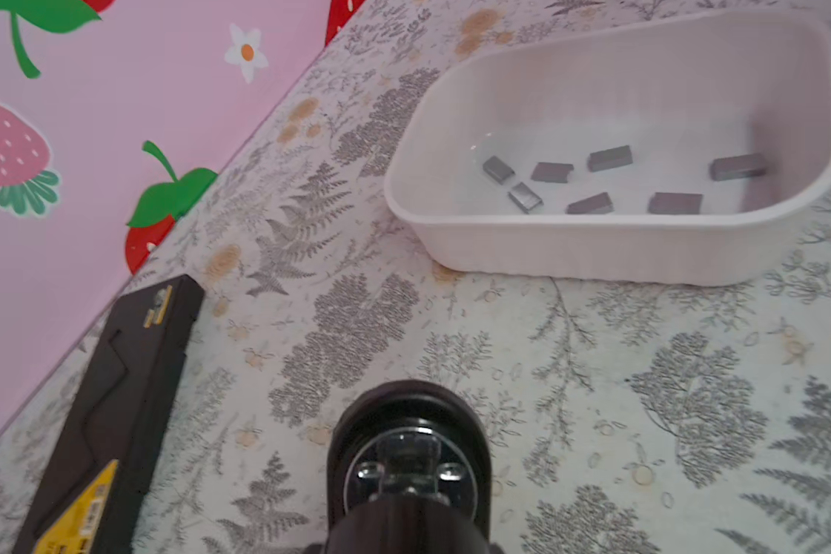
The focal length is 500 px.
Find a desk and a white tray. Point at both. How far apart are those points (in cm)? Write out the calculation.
Desk: at (715, 434), depth: about 23.8 cm
White tray: at (600, 258), depth: about 28.0 cm
Gap in the image plane: about 8.9 cm
Depth gap = 28.0 - 23.8 = 4.2 cm
Straight-line distance = sqrt(gap in the image plane^2 + depth gap^2) = sqrt(8.9^2 + 4.2^2) = 9.8 cm
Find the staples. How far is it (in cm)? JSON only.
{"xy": [609, 158], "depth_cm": 35.0}
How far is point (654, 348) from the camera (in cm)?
27.2
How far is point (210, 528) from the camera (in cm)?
31.9
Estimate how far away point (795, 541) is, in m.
0.205
